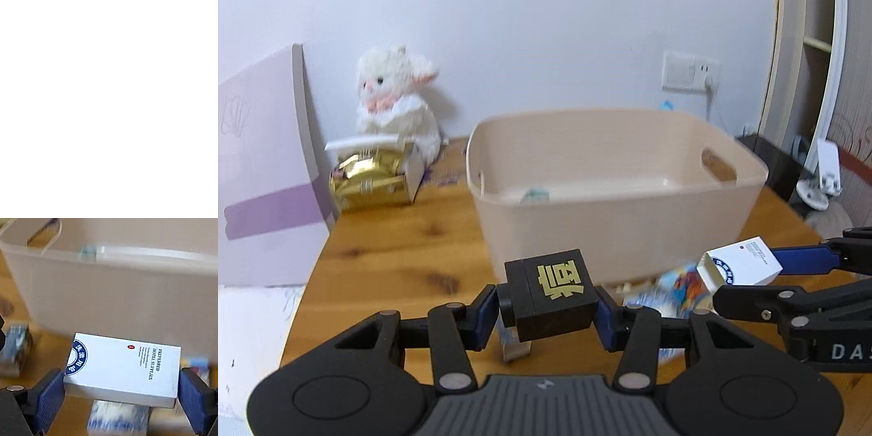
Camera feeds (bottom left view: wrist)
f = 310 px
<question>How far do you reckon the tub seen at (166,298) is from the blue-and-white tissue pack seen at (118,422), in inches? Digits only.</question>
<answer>4.1</answer>
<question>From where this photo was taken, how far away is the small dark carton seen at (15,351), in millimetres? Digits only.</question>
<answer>306</answer>
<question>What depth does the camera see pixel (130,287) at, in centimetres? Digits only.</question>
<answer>23.6</answer>
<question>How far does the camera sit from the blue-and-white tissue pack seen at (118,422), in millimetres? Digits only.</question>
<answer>241</answer>
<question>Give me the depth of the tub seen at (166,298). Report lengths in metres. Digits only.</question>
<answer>0.233</answer>
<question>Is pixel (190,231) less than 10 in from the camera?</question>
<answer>Nope</answer>
